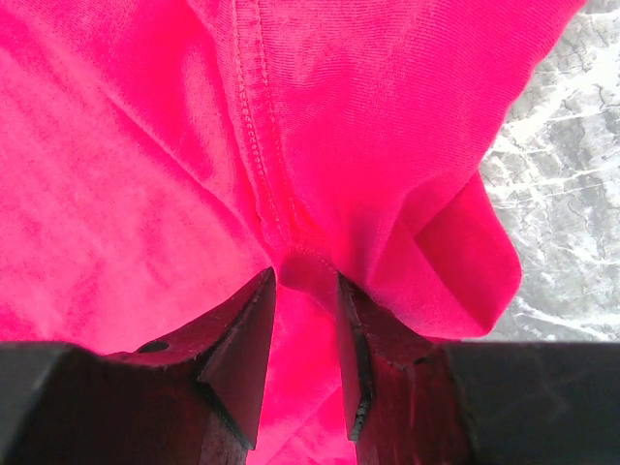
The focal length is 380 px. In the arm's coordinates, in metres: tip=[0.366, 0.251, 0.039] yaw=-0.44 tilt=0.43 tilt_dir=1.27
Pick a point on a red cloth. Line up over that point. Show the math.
Red cloth: pixel (195, 144)
Spot straight below the gripper: (305, 273)
Error right in the picture ≈ -0.041 m
Error up in the picture ≈ 0.049 m
Picture right, in the arm's axes = (cos(yaw), sin(yaw)) = (cos(-0.44), sin(-0.44)) = (0.905, -0.426)
Picture up, in the arm's axes = (-sin(yaw), cos(yaw)) = (0.426, 0.905)
Move = error right × picture right + error up × picture up = -0.041 × (0.905, -0.426) + 0.049 × (0.426, 0.905) = (-0.016, 0.062) m
Target = tip + move = (0.366, 0.251) + (-0.016, 0.062) = (0.350, 0.313) m
Length of the move = √((-0.016)² + 0.062²) = 0.064 m
Lined up already (within 0.02 m)? 0.064 ≥ 0.02, so no
